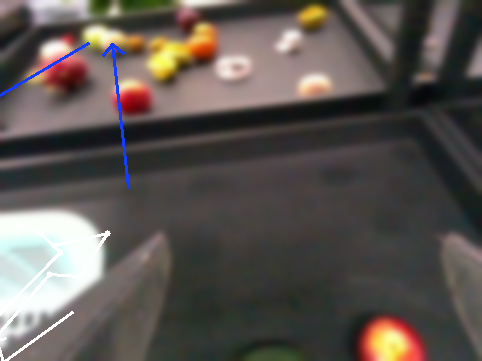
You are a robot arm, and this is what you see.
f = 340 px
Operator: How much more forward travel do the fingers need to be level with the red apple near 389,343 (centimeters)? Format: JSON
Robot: {"estimate_cm": 16.3}
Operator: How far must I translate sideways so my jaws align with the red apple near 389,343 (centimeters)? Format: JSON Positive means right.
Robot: {"right_cm": 13.3}
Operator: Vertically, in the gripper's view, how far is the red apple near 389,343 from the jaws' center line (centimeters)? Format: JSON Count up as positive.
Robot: {"up_cm": -31.4}
